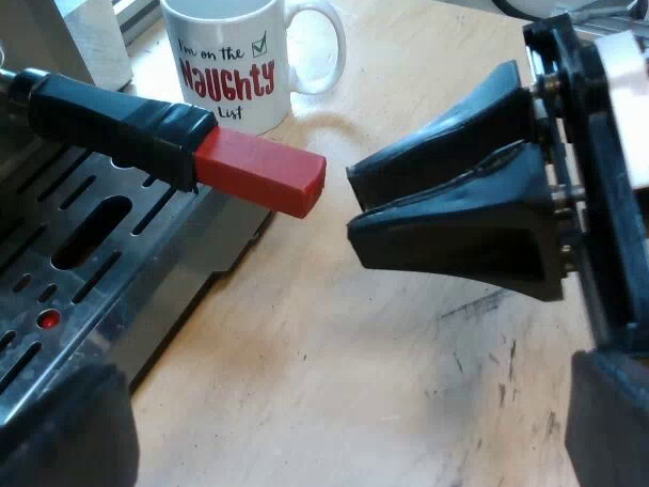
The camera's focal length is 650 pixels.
dist the point at (441, 152) to the drip tray at pixel (47, 235) (inches): 8.7
the drip tray at pixel (47, 235) or the glossy white mug at pixel (234, 53) nearer camera: drip tray
more distant: the point at (618, 38) or the point at (230, 297): point at (230, 297)
which nearer the point at (105, 228) or the point at (219, 162): point at (219, 162)
the point at (441, 152) depth estimate (inches): 9.3
foreground pick, the point at (592, 275) vs the point at (121, 288): point at (592, 275)
